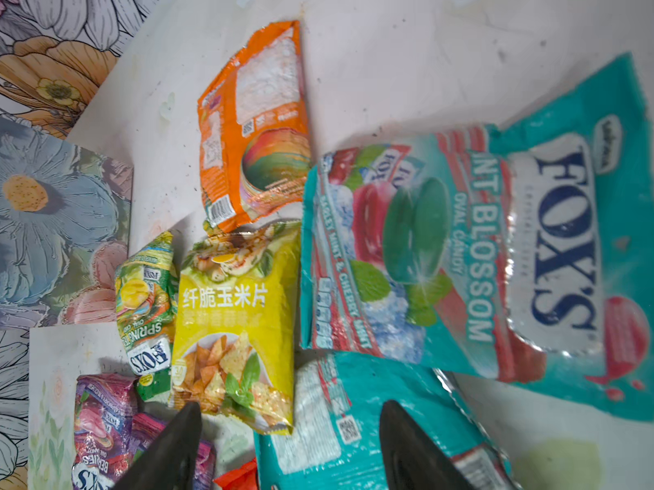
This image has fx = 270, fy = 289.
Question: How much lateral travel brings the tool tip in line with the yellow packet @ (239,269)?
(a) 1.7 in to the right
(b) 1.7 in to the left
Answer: (b)

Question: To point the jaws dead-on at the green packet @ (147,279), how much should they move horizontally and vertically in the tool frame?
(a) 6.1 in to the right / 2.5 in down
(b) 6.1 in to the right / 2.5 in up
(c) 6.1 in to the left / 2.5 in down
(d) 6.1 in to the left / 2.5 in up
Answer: (c)

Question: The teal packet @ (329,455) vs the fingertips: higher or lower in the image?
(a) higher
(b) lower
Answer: (b)

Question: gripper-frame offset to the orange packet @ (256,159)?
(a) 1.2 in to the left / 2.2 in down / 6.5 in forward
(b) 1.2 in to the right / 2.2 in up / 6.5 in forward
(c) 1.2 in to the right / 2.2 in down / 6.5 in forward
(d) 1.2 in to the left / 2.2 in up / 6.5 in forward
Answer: (d)

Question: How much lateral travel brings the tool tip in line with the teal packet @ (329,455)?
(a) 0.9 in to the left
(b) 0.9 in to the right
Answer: (b)

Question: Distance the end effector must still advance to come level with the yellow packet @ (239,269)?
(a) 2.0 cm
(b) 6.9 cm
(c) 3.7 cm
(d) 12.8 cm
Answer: (d)

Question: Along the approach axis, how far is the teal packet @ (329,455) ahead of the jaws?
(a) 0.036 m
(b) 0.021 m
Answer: (a)

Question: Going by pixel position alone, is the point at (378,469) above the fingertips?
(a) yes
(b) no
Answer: (b)

